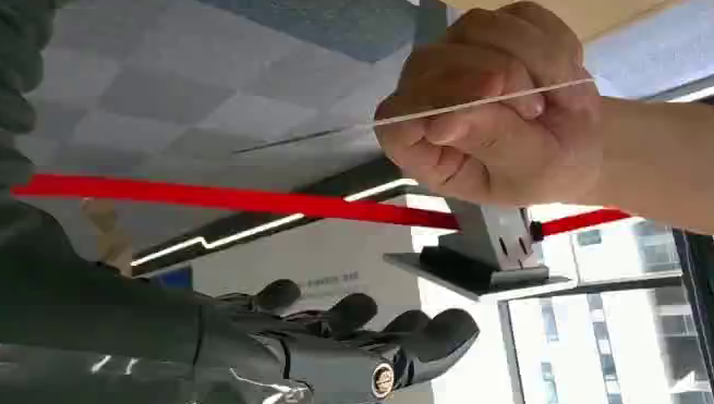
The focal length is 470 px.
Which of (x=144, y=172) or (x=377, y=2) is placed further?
(x=144, y=172)

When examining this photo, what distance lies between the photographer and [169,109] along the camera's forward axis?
7.292 ft

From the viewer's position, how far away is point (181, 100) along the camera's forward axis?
7.032ft

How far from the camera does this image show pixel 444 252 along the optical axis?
1247mm

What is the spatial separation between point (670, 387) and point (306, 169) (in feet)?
8.894

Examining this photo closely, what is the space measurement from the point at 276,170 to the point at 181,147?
79.5cm

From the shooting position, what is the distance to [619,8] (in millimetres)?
495

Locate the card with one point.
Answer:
(476,103)

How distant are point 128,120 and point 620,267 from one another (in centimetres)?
313.2

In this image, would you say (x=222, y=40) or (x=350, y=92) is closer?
(x=222, y=40)

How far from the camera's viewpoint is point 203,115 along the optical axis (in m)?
2.340

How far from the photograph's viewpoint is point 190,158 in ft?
9.436

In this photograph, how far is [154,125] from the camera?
7.802 feet

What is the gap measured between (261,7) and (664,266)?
2891 millimetres

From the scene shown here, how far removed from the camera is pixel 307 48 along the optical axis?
1.859m

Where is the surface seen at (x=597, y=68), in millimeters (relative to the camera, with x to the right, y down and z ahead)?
(1211, -676, 2378)

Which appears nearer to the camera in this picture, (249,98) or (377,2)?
(377,2)

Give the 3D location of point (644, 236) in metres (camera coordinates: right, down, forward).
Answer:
(1.890, 0.229, 3.103)
